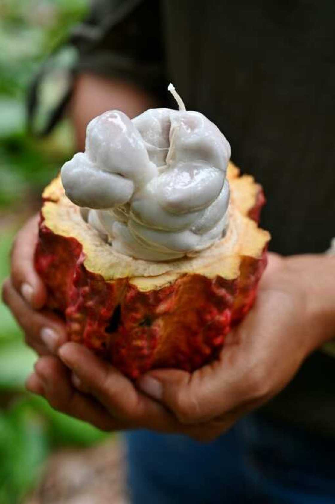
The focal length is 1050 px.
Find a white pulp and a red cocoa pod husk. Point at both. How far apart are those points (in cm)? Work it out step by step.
White pulp: at (153, 181), depth ≈ 43.0 cm
Red cocoa pod husk: at (150, 290), depth ≈ 44.4 cm
Offset in the image plane ≈ 4.5 cm
Depth offset = 44.4 - 43.0 = 1.4 cm
Distance = √(offset in the image plane² + depth offset²) = √(4.5² + 1.4²) = 4.7 cm
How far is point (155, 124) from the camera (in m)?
0.44
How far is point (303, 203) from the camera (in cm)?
60.4
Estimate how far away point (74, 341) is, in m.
0.49
